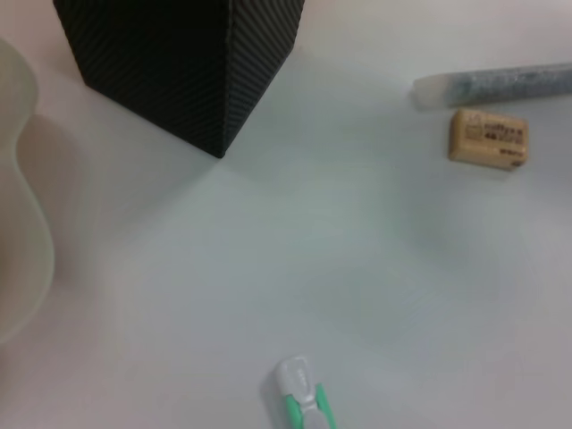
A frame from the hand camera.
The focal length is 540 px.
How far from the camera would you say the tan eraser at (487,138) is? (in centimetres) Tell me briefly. Looking through the camera, the tan eraser at (487,138) is about 25.6 centimetres away.
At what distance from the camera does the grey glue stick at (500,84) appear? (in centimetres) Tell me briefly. The camera sees the grey glue stick at (500,84) at a depth of 26.9 centimetres.
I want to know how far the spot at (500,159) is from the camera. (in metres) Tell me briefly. From the viewpoint of this photo, the spot at (500,159) is 0.256 metres away.
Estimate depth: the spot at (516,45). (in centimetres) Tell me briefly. From the lens, the spot at (516,45) is about 28.7 centimetres away.
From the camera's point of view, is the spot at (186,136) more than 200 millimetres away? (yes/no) Yes
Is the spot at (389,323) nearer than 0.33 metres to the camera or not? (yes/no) Yes
